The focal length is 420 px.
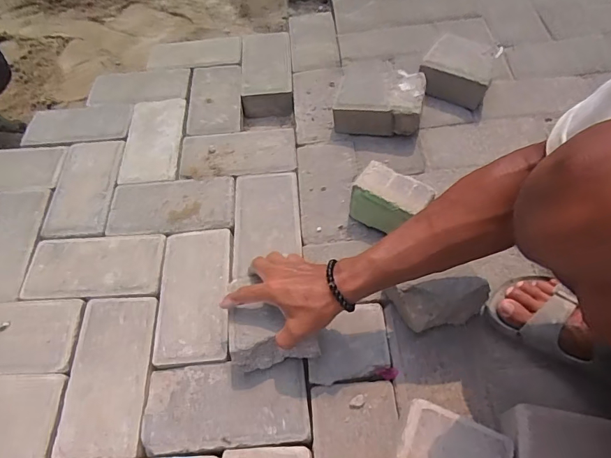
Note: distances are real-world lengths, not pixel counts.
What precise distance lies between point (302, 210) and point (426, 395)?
318 millimetres

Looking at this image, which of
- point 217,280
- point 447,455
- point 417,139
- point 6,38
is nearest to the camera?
point 447,455

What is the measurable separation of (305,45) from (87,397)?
29.47 inches

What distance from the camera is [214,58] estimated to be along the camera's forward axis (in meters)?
0.87

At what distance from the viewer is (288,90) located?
0.82 metres

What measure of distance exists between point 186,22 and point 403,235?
0.89 metres

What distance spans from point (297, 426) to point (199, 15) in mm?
996

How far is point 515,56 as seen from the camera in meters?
0.83

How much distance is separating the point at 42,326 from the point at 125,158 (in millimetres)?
305

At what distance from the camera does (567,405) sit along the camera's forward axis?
498mm

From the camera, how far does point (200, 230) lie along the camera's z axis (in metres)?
0.65

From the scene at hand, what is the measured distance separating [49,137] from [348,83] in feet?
1.81

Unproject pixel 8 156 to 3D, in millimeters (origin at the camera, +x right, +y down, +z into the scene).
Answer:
(-536, -131, 728)

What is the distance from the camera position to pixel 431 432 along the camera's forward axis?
437mm

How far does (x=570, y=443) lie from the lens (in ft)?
1.41

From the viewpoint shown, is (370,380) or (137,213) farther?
(137,213)

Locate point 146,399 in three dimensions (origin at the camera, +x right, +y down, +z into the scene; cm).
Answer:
(-20.3, 21.8, 52.6)

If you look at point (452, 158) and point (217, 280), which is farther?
point (452, 158)

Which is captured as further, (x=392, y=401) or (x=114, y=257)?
(x=114, y=257)

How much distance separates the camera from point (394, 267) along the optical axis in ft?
1.45

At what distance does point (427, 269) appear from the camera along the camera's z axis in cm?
44.5

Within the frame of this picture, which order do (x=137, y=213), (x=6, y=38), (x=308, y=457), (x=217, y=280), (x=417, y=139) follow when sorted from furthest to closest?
(x=6, y=38), (x=417, y=139), (x=137, y=213), (x=217, y=280), (x=308, y=457)

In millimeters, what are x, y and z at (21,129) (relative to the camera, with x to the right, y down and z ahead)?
(-592, -207, 844)
